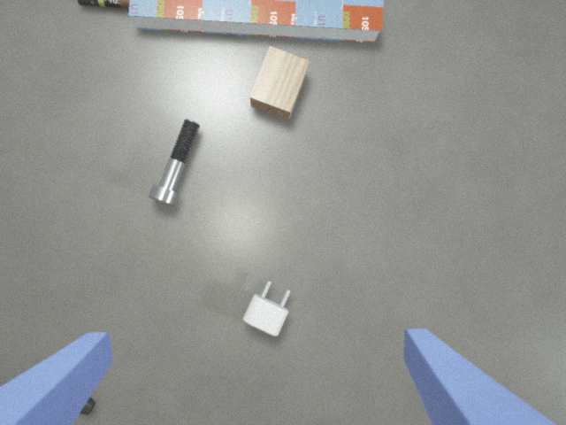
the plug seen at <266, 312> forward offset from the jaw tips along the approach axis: 8.5 in
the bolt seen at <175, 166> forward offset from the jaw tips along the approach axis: 10.1 in
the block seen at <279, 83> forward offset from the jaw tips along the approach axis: 11.1 in
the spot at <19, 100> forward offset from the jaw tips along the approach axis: 11.3 in
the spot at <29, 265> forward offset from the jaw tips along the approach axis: 9.5 in
